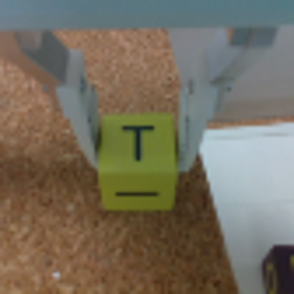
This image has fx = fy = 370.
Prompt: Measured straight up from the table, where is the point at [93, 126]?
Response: about 3.3 centimeters

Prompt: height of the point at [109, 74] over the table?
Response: about 0.0 centimeters

